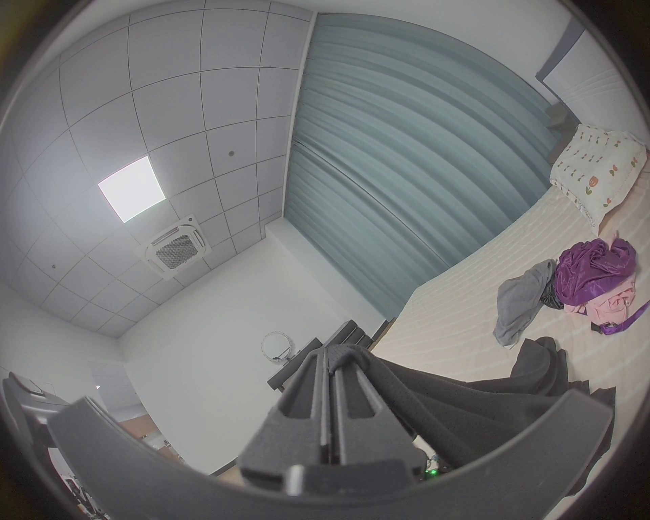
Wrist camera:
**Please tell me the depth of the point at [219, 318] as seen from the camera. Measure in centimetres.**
266.3 cm.

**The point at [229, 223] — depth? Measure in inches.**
100.7 in.

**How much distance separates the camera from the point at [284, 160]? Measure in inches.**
96.3 in.

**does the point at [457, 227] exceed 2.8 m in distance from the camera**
No.

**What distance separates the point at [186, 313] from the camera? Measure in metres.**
2.526 m.

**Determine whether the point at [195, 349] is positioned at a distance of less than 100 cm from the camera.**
No.

